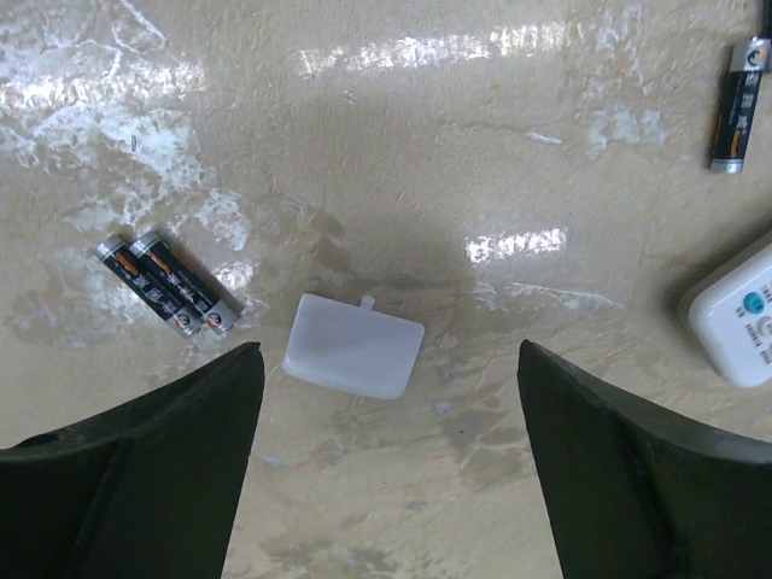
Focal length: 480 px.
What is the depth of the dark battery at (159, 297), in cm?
15.8
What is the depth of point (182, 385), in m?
0.105
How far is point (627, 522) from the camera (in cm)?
7.6
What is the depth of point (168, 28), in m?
0.143
